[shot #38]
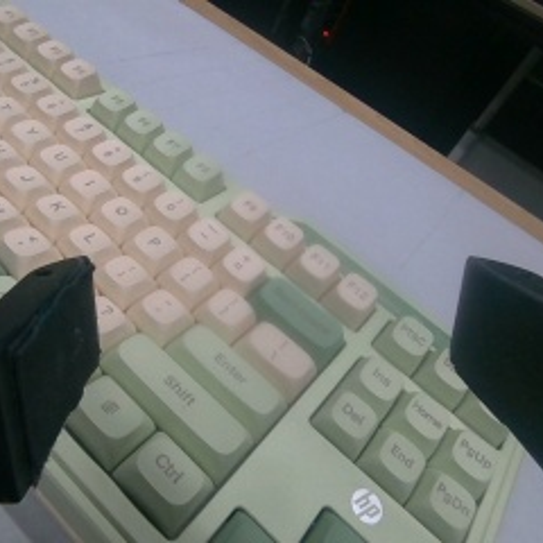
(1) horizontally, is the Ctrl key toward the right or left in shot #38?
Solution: left
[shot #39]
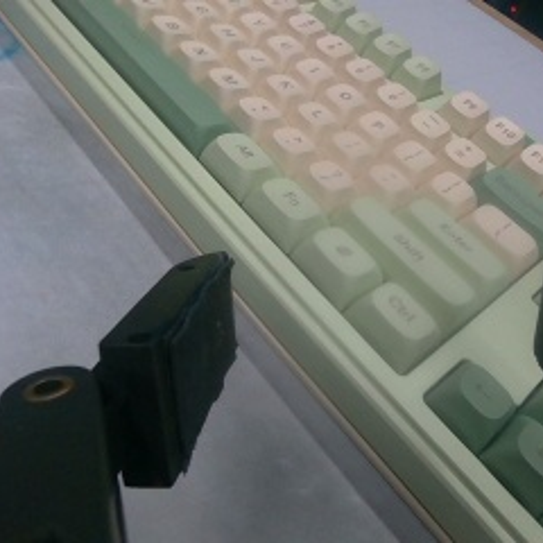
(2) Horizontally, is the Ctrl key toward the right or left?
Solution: right
